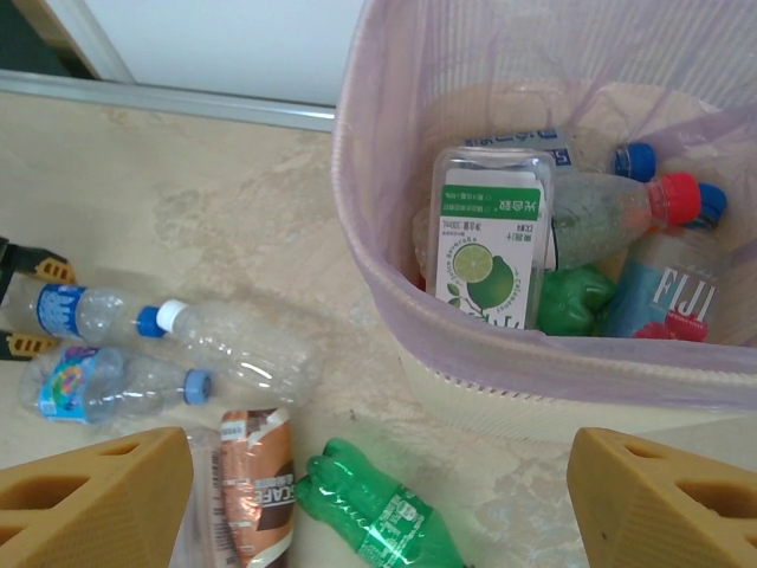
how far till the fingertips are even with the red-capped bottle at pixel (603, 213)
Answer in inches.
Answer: 8.4 inches
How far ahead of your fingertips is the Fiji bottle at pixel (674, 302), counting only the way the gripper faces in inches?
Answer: 7.2 inches
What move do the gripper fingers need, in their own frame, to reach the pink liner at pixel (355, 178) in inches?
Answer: Left: 0.4 inches, up: 1.1 inches, forward: 4.2 inches
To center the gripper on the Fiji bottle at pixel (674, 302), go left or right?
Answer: Right
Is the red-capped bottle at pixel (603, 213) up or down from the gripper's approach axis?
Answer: Down
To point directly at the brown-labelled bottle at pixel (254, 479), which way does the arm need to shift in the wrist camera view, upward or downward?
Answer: Down
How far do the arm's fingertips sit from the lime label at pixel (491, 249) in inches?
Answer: 7.3 inches
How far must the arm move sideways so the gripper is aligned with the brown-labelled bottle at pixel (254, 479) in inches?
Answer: Left: 3.8 inches
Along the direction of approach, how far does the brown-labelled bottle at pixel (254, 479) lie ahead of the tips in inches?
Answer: 7.1 inches
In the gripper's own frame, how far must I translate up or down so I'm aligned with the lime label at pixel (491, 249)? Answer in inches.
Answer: Down: 1.1 inches
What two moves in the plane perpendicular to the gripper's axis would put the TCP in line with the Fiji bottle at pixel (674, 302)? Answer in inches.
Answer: Right: 7.2 inches, down: 2.7 inches
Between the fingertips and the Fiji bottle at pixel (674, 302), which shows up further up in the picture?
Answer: The Fiji bottle at pixel (674, 302)
